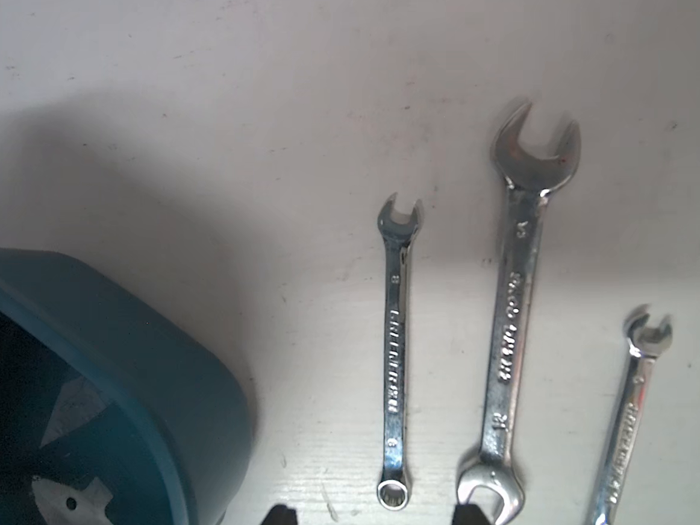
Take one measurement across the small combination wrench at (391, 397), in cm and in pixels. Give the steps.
Real span ≈ 11.4 cm
Edge pixels: (387, 508), (398, 222)
Span in the image = √((398 − 387)² + (508 − 222)²) = 286 px
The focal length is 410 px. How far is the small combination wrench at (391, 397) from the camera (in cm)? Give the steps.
Distance = focal length × real span ÷ span in the image = 410 × 11.4 ÷ 286 = 16.3 cm
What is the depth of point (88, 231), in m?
0.188
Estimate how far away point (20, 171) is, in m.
0.191
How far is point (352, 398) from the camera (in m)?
0.174
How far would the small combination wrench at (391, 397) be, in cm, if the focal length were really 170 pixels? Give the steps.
Distance = focal length × real span ÷ span in the image = 170 × 11.4 ÷ 286 = 6.8 cm
